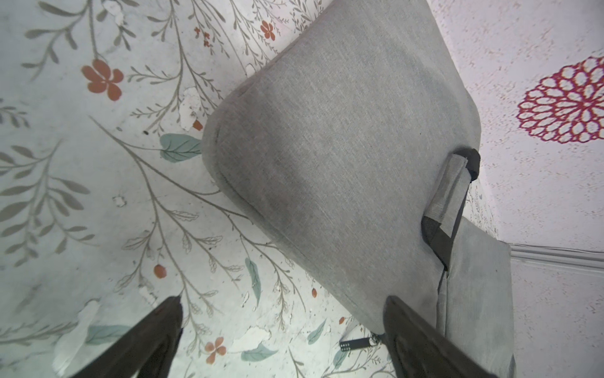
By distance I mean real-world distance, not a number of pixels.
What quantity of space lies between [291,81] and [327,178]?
0.071 meters

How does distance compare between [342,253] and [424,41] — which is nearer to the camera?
[342,253]

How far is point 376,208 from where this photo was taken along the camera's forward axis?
196mm

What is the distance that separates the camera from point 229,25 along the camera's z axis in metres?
0.162

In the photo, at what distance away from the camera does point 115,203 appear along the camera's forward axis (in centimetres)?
11.4

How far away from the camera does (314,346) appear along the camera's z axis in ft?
0.590

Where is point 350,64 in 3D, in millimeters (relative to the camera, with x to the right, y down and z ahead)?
(54, -102, 188)

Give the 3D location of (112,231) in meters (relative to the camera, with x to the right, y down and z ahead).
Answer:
(-0.094, 0.022, 0.112)

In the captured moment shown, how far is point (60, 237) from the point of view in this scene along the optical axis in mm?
101

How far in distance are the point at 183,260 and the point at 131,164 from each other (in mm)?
61

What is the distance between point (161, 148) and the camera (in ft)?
0.424

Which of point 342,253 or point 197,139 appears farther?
point 342,253

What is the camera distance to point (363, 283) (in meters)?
0.183

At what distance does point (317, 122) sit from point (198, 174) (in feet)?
0.305

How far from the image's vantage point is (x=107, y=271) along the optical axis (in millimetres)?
110

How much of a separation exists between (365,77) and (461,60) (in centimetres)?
37.5

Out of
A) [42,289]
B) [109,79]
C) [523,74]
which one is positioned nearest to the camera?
[42,289]

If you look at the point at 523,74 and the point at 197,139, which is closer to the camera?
the point at 197,139

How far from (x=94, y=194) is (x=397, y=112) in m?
0.258

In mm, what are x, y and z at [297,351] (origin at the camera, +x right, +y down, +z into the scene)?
(6, 123, 169)

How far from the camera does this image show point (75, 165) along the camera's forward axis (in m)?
0.106

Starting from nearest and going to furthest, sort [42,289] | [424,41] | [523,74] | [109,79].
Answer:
1. [42,289]
2. [109,79]
3. [424,41]
4. [523,74]

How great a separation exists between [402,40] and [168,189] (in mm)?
278
